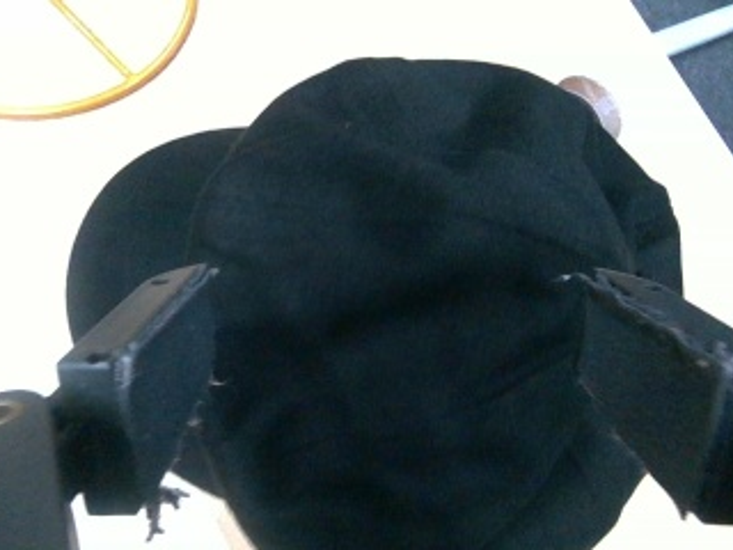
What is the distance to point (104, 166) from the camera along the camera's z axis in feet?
0.735

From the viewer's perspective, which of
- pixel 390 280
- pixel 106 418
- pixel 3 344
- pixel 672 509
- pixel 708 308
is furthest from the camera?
pixel 708 308

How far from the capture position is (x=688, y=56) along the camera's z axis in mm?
1233

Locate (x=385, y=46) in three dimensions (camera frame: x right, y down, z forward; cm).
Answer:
(1.1, -12.9, 28.2)

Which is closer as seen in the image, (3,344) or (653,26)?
(3,344)

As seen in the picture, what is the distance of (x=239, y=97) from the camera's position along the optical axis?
251mm

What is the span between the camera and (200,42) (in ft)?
0.824

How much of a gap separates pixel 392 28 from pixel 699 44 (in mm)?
1293

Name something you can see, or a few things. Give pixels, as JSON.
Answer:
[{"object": "cap", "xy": [399, 207]}, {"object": "crown", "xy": [587, 92]}]

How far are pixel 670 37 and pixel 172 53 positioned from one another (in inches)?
51.27

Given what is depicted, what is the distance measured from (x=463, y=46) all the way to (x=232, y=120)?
0.146m

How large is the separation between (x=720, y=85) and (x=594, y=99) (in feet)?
4.008

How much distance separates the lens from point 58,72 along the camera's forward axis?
0.227m

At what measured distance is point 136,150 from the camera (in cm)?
23.0

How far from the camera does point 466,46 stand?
0.976 ft

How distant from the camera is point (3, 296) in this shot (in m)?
0.199

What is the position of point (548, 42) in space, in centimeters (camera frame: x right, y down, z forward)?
(11.4, -14.6, 31.7)

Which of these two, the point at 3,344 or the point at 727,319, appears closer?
the point at 3,344
